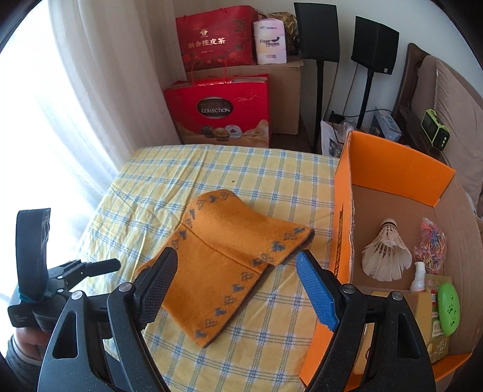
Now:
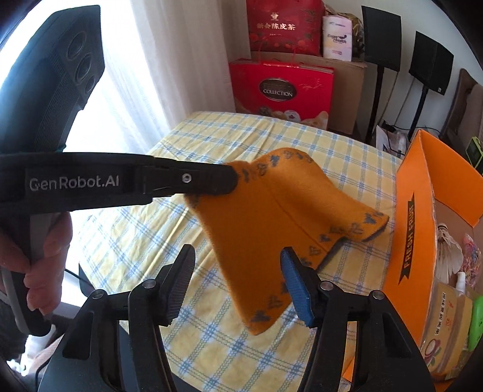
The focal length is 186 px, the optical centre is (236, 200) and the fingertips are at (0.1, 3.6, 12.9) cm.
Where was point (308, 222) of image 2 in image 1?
[236, 251]
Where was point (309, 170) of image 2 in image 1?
[232, 207]
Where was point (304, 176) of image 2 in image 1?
[227, 215]
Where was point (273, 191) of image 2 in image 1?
[202, 235]
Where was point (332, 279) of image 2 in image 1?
[270, 296]
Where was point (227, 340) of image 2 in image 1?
[191, 356]
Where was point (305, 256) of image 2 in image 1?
[237, 282]
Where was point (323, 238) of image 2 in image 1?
[255, 263]
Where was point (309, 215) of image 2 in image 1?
[235, 246]
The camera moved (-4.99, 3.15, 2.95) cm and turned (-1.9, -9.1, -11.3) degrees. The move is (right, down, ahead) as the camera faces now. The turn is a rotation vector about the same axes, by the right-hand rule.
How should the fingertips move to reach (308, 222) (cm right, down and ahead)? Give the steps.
Same point in image 1: (236, 251)
Lens distortion: too large to triangulate
Estimated depth ~ 17.6 cm
Right of the camera ~ 7.2 cm
Down from the camera ~ 2.2 cm
Offset = (right, down, depth) - fingertips = (7.2, 2.2, 17.6) - (0.1, 3.6, 12.9) = (7.1, -1.4, 4.7) cm
Between the fingers? no
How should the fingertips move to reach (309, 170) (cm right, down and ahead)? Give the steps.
Same point in image 1: (232, 207)
Lens distortion: too large to triangulate
Estimated depth ~ 17.3 cm
Right of the camera ~ 7.2 cm
Down from the camera ~ -3.0 cm
Offset = (right, down, depth) - fingertips = (7.2, -3.0, 17.3) - (0.1, 3.6, 12.9) = (7.1, -6.6, 4.4) cm
Between the fingers? no
